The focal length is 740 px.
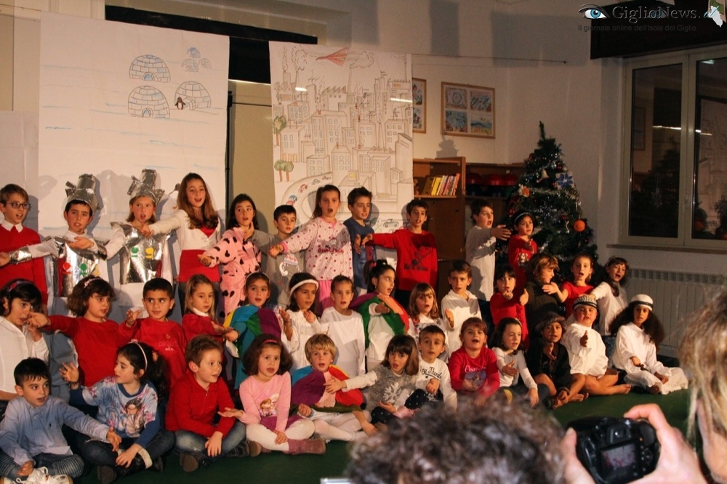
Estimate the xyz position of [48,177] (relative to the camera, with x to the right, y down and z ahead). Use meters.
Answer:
(-2.11, -0.43, 4.98)

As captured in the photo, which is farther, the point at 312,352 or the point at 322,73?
the point at 322,73

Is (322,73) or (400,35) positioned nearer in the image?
(322,73)

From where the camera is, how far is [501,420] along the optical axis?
81 cm

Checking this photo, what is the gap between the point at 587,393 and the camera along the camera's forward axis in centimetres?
569

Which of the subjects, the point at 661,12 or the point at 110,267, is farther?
the point at 661,12

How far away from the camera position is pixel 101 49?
205 inches

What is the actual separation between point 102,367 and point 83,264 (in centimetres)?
91

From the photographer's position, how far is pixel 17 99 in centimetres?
551

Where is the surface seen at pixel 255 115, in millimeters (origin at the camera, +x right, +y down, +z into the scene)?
(-1039, -1221, 7164)

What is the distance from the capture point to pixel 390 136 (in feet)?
21.3

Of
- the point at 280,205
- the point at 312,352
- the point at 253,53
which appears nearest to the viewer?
the point at 312,352

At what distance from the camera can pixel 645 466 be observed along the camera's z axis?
1003 mm

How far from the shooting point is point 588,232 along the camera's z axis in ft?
24.3

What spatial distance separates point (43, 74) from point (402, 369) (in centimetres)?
308

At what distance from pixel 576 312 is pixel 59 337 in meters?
3.81

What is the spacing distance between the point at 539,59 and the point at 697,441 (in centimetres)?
776

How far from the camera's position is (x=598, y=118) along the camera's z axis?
7.79m

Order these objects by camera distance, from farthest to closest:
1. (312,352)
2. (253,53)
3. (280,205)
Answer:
(253,53) > (280,205) > (312,352)

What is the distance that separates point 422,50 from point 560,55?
157 centimetres

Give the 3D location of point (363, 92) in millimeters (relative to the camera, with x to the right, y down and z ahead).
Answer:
(-3, -1277, 6359)

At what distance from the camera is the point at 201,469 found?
3984 mm

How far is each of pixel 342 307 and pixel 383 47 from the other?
3.39 m
